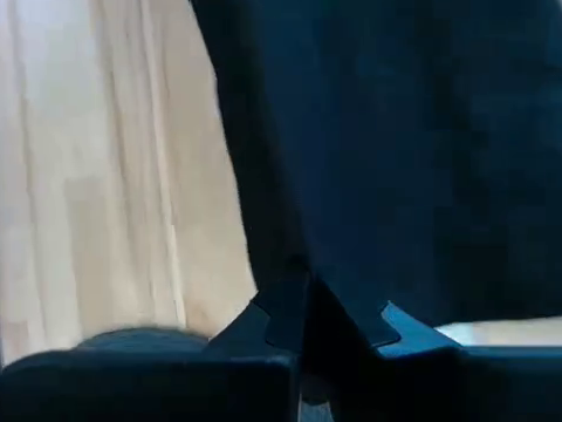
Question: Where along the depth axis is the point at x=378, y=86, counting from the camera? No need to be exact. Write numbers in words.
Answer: fourteen centimetres

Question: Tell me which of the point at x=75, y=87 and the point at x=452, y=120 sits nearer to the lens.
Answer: the point at x=452, y=120

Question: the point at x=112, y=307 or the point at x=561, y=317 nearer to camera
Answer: the point at x=561, y=317

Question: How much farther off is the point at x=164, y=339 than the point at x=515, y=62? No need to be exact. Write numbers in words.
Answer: eight centimetres

